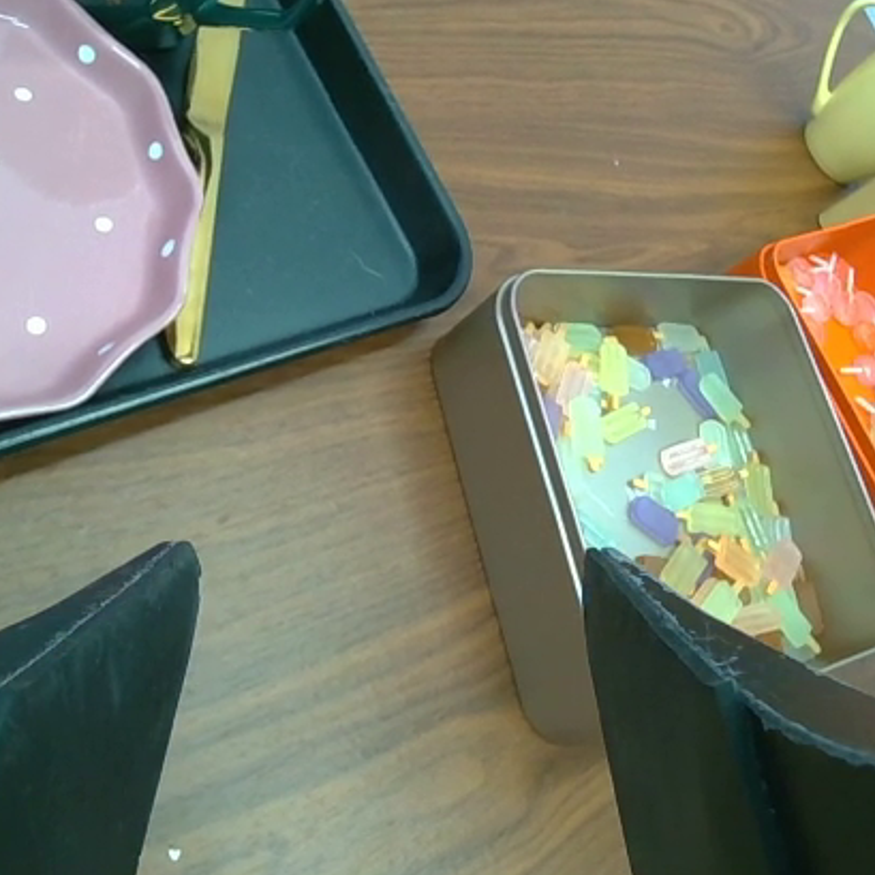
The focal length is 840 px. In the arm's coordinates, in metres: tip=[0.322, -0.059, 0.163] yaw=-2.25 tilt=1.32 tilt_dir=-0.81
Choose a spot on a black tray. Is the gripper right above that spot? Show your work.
Black tray: at (343, 242)
Where the gripper would land: (193, 679)
Error right in the image ≈ 0.042 m
Error up in the image ≈ 0.187 m
Image right, in the arm's axes = (cos(yaw), sin(yaw)) = (cos(-2.25), sin(-2.25)) = (-0.628, -0.778)
Image up, in the arm's axes = (-sin(yaw), cos(yaw)) = (0.778, -0.628)
Move = error right · image right + error up · image up = 0.042 · (-0.628, -0.778) + 0.187 · (0.778, -0.628) = (0.119, -0.150) m
Target = tip + move = (0.322, -0.059) + (0.119, -0.150) = (0.441, -0.209) m
Distance to move = √(0.119² + (-0.150)²) = 0.191 m
Lined up (within 0.02 m)? 0.191 ≥ 0.02, so no
